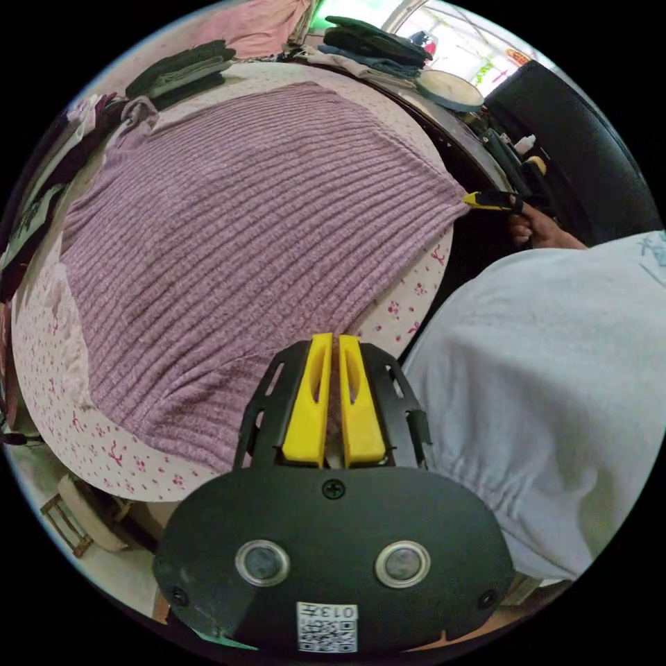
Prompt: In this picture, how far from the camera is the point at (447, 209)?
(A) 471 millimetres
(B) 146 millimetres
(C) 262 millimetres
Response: C

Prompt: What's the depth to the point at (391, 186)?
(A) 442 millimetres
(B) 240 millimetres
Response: B

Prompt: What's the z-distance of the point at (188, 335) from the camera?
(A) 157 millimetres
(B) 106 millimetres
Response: A

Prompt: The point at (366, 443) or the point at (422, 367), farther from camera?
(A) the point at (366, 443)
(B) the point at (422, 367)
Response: B

